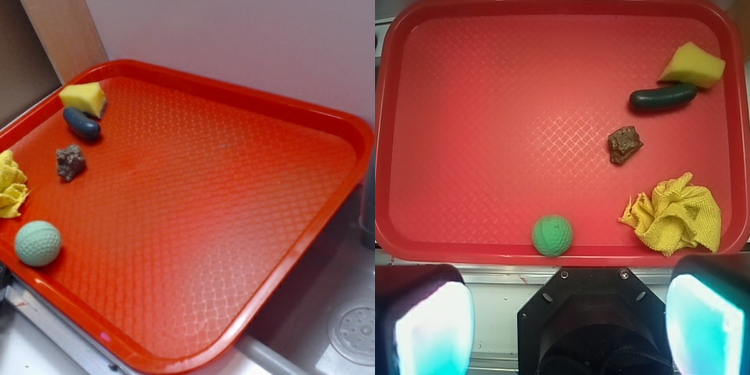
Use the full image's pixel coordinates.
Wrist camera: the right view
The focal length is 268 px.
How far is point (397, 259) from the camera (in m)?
0.294
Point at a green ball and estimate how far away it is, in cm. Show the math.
Position in the image: (553, 234)
Endpoints: (552, 215), (552, 256)
Apparent span = 256 - 215 = 41 px
Physical span ≈ 4.0 cm
Distance = focal length × physical span / apparent span = 268 × 4.0 / 41 = 26.1 cm
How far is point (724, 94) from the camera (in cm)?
29.6
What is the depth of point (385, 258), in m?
0.296
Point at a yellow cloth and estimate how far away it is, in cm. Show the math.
Position in the image: (675, 216)
Endpoints: (642, 241), (715, 202)
Apparent span = √((715 - 642)² + (241 - 202)²) = 83 px
Physical span ≈ 8.4 cm
Distance = focal length × physical span / apparent span = 268 × 8.4 / 83 = 27.1 cm
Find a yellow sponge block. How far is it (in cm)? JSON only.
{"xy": [692, 64], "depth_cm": 26.6}
